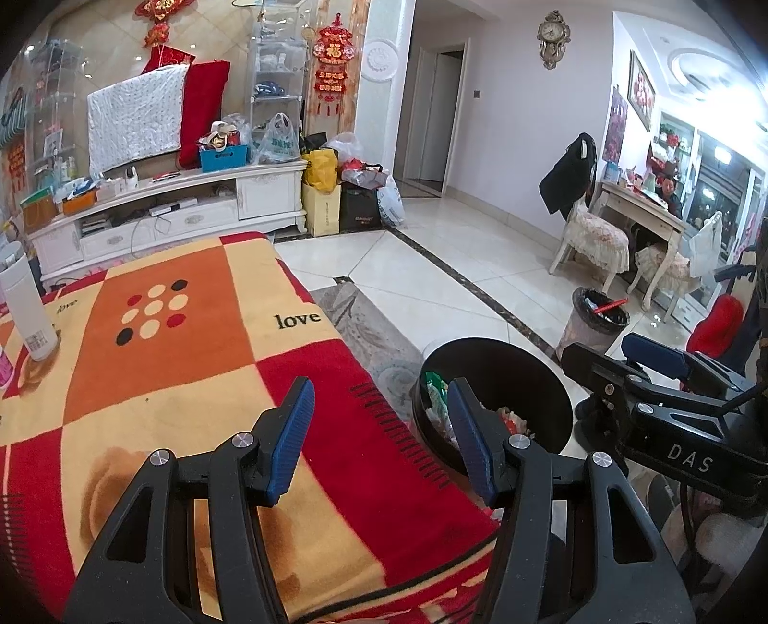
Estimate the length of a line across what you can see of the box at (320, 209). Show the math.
Physical size ≈ 22.1 cm
Opposite edges: (304, 209), (339, 211)
Size in the image = √((339 - 304)² + (211 - 209)²) = 35 px
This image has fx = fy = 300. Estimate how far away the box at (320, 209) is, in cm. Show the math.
Distance from the camera = focal length · physical size / size in the image = 300 · 22.1 / 35 = 189.4 cm
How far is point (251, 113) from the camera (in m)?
1.327
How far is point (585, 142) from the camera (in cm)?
132.1
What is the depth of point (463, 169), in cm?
297.8
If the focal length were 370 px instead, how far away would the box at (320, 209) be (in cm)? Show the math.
Distance from the camera = focal length · physical size / size in the image = 370 · 22.1 / 35 = 233.6 cm
